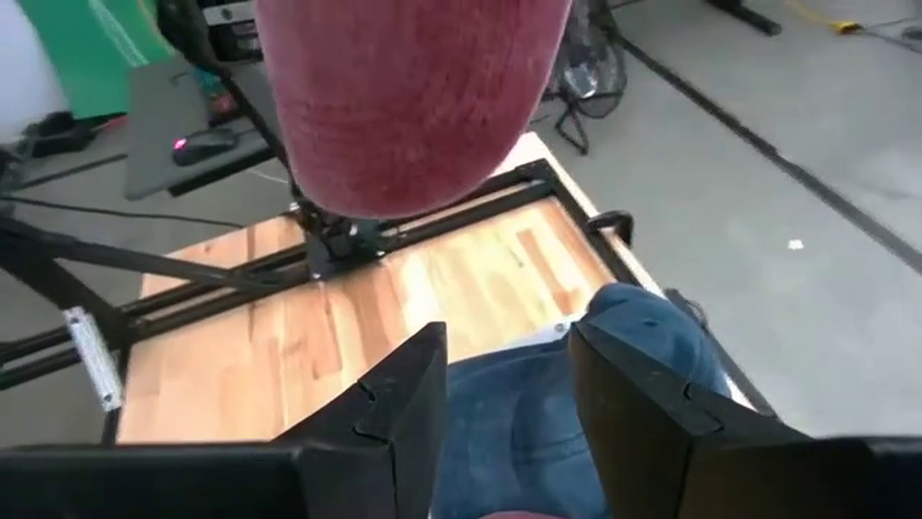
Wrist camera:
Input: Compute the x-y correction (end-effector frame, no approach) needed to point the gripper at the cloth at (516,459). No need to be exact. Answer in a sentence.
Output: Aiming the tool tip at the cloth at (516,459) without moving forward requires 2 centimeters right and 20 centimeters down.
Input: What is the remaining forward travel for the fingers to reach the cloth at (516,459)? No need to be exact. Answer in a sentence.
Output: Along the gripper's pointing direction, the cloth at (516,459) lies ahead of the fingertips by 18 centimeters.
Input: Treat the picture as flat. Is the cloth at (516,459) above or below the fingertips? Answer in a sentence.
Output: The cloth at (516,459) appears below the fingertips in the picture.
